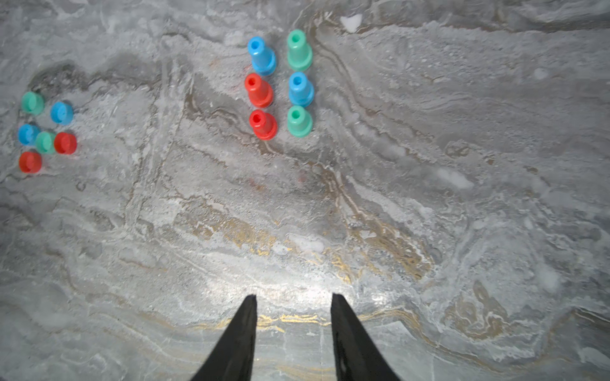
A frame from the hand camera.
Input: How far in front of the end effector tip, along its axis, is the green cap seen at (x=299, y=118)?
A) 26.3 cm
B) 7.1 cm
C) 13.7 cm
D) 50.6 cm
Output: C
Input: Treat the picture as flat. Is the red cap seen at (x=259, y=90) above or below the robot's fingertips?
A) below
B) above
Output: B
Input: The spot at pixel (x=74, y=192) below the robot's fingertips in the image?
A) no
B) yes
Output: A
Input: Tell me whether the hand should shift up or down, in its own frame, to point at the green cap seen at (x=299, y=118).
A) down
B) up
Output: B
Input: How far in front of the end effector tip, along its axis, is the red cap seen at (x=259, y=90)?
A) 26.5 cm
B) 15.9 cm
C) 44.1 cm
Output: B
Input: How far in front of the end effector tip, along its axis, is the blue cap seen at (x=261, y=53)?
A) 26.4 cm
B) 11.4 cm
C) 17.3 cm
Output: C
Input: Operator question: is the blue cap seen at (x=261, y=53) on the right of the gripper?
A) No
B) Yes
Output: A
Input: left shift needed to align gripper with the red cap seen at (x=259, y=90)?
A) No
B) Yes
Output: B
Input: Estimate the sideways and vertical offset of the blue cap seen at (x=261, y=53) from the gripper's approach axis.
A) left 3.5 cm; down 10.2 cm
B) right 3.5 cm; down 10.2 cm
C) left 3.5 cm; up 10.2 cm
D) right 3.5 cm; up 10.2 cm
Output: C
